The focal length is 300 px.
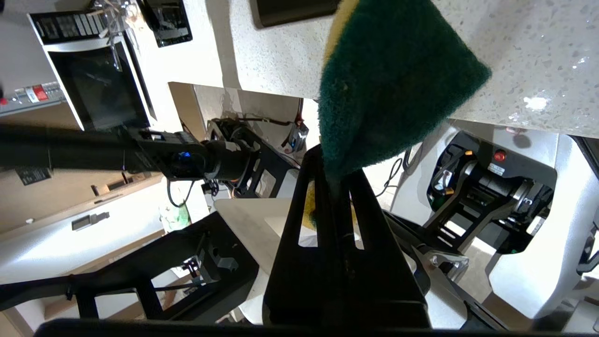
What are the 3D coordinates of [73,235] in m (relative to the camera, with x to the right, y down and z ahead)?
(-2.225, 0.650, 2.904)

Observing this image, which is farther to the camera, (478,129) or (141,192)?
(141,192)

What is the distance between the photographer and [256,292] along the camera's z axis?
27.5 centimetres

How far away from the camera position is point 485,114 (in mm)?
243

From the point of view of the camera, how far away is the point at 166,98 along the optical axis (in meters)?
1.202

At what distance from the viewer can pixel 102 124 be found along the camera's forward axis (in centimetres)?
128.1

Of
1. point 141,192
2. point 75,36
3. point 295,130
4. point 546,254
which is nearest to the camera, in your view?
point 546,254

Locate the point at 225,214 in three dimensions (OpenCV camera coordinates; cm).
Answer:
(-8.2, 5.0, 32.6)

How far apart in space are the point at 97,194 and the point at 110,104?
2282 mm

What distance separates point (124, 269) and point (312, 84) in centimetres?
30.5

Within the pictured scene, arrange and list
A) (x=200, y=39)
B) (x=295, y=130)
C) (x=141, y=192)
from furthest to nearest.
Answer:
(x=141, y=192) → (x=295, y=130) → (x=200, y=39)

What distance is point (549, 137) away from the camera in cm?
71.3

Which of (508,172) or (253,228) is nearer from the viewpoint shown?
(253,228)

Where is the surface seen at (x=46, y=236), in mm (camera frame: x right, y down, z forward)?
(-2392, 633, 2788)

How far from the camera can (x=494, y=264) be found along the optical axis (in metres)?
0.956

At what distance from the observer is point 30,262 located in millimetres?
2699

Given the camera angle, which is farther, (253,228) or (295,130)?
(295,130)

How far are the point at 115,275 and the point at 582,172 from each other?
36.48 inches

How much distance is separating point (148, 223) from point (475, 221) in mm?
3289

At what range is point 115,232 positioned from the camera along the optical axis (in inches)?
122.19

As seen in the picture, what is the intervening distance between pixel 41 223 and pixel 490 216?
3.617 m

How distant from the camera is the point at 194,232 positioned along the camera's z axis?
0.312 m

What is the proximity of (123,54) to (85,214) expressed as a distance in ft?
8.094
